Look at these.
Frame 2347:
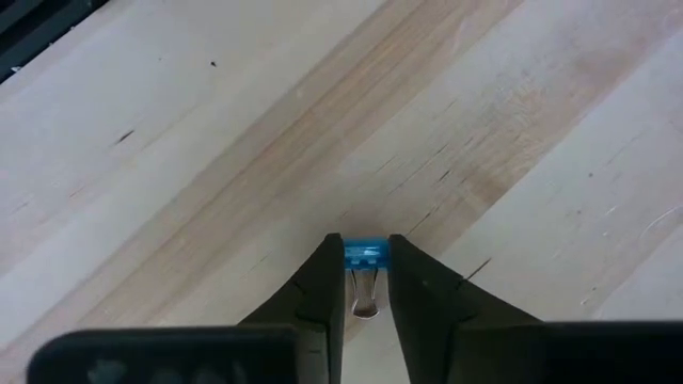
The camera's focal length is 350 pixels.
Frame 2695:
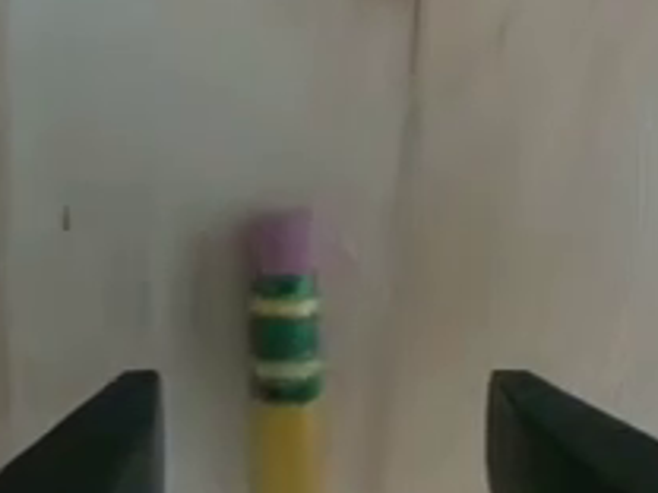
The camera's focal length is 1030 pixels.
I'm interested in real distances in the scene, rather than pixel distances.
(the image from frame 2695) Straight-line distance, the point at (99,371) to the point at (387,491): 4 cm.
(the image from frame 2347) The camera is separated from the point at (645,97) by 12 cm.
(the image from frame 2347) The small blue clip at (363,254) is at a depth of 11 cm.
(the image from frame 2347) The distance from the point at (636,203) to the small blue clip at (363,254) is 10 cm.
